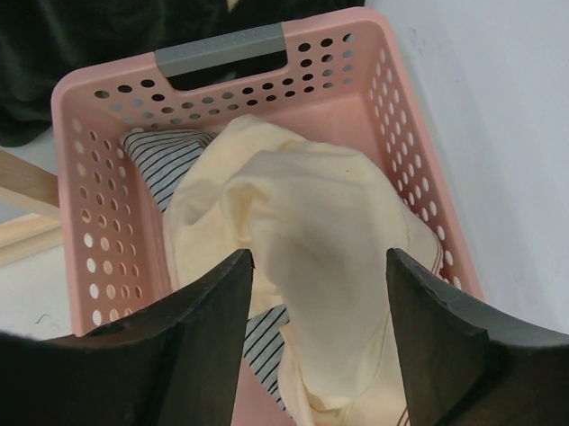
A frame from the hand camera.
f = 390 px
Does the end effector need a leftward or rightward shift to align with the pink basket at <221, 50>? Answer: Left
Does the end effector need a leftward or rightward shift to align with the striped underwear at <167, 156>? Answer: Left
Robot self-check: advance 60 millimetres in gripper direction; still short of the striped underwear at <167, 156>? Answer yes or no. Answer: Yes
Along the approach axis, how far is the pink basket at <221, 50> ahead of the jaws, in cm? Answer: 14.4 centimetres
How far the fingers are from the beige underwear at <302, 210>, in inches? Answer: 1.2 inches
